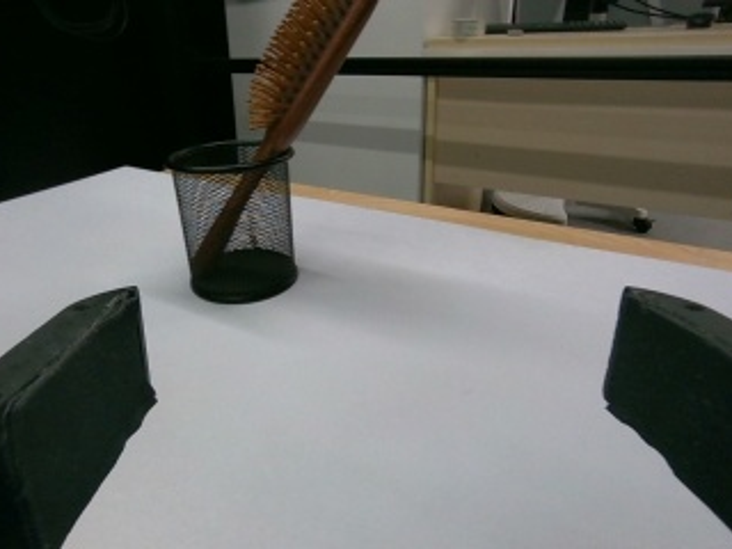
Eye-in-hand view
- the cup at 252,271 aperture needed: 7.7 cm
- point-to-point distance the brush handle at 282,131–the cup at 252,271: 9.8 cm
